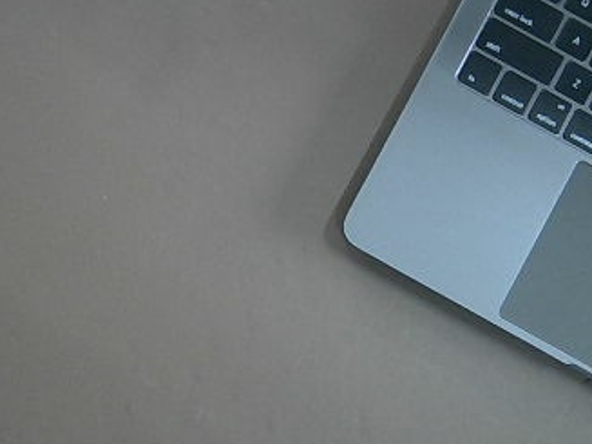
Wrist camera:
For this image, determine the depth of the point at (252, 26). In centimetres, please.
40.3 centimetres
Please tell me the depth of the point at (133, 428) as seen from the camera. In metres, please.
0.392 metres
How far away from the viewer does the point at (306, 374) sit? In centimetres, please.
40.4 centimetres
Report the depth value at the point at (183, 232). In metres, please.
0.397 metres
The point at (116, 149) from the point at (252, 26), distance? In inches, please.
3.5 inches
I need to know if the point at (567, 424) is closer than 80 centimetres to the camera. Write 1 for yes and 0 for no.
1
